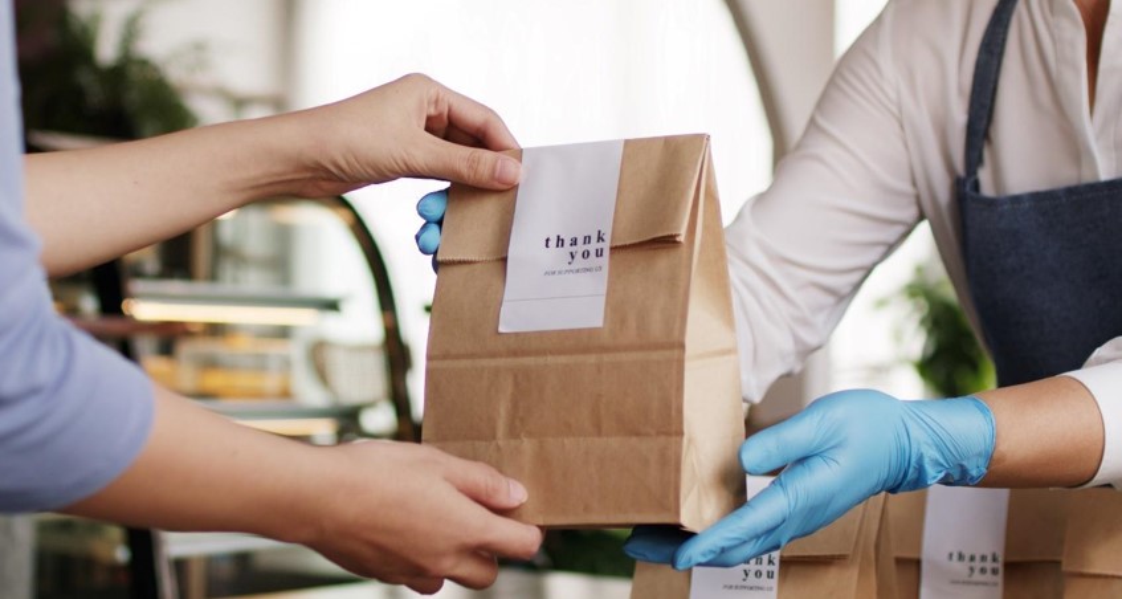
The white thank you sticker @ x=561, y=237 lies at roughly 4 feet from the camera.
The scene depth at the blue latex glove @ x=833, y=472 is 4 feet.
Regardless of how they appear in the image, the bigger of the white thank you sticker @ x=561, y=237 and the blue latex glove @ x=833, y=472 is the blue latex glove.
